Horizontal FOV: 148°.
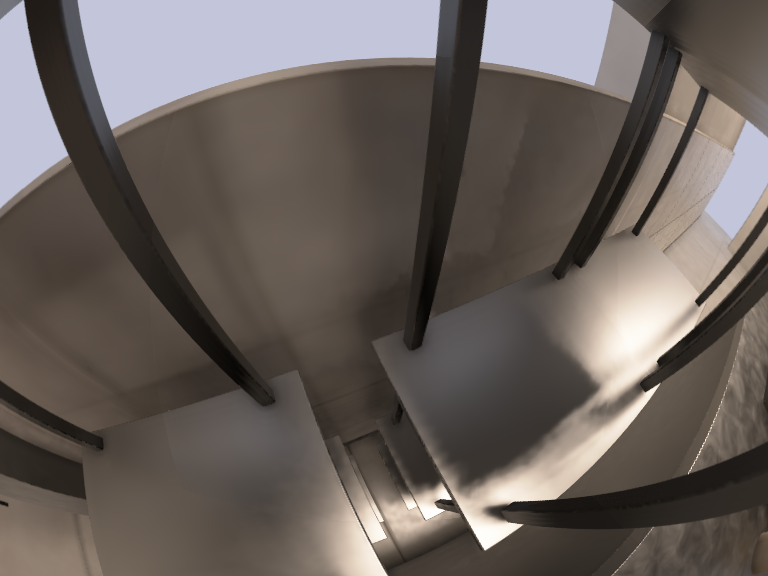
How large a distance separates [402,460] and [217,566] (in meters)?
0.43

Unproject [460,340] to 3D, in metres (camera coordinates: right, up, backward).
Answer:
(0.082, -0.056, -0.310)

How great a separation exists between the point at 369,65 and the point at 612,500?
1.021 feet

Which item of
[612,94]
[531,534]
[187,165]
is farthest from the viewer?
[531,534]

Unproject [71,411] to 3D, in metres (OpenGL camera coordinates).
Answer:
(-0.519, -0.205, -0.265)

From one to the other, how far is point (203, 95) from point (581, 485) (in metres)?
1.12

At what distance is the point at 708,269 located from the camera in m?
1.83

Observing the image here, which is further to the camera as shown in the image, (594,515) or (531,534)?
(531,534)

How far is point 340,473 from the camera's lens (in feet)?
1.66

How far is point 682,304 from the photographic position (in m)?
0.34

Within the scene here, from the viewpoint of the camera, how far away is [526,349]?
0.30 m

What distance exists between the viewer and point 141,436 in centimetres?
21.8

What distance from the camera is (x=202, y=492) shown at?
0.642ft

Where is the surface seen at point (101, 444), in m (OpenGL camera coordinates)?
(-0.325, -0.180, -0.197)

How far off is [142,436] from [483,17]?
0.43 metres

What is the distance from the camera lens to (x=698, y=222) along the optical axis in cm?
243.2

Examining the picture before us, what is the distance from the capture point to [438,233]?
0.18 metres

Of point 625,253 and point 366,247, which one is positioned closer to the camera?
point 366,247

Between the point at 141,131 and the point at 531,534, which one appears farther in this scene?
the point at 531,534

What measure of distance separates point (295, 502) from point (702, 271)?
3735 millimetres

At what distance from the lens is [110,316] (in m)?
0.22

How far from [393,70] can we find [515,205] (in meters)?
0.27

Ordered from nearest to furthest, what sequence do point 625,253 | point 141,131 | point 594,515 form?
point 594,515
point 141,131
point 625,253
